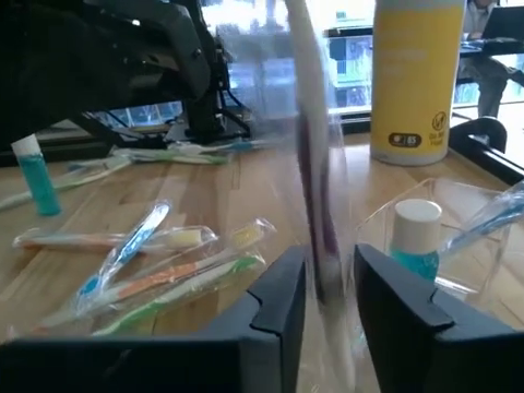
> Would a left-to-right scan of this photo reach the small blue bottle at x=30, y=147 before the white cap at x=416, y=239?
Yes
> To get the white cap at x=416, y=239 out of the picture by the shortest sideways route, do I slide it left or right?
Right
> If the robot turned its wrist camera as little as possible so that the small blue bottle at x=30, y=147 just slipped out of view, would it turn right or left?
Right
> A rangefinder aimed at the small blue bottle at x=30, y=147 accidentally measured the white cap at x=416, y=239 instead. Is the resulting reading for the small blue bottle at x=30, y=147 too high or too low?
Too low
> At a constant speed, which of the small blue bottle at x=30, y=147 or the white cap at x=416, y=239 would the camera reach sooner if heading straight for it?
The white cap
